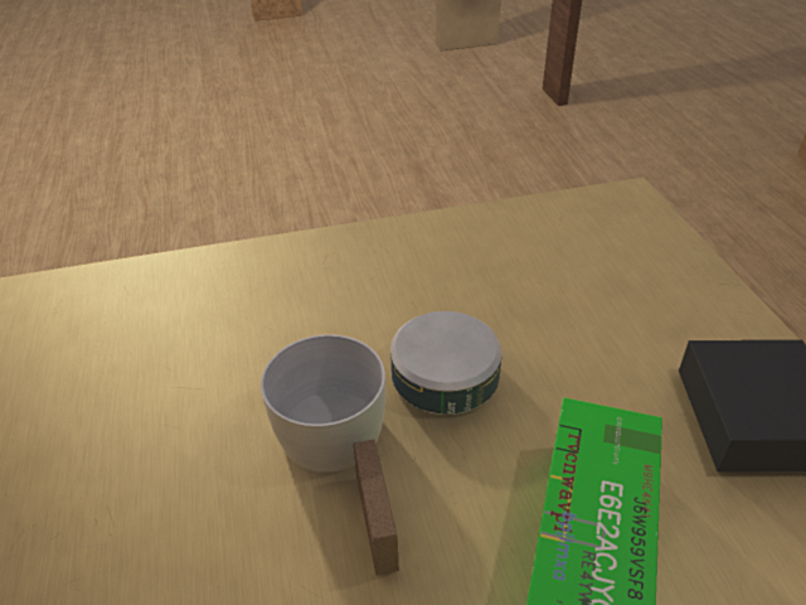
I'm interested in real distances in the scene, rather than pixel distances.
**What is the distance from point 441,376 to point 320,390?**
about 10 cm

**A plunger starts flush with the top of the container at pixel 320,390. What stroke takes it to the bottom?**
about 5 cm

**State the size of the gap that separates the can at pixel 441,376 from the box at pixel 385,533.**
about 6 cm

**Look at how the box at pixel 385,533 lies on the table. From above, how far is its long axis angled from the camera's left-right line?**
about 78°

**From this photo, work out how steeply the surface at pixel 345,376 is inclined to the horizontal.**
about 82°

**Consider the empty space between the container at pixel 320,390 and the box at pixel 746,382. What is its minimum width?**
about 23 cm

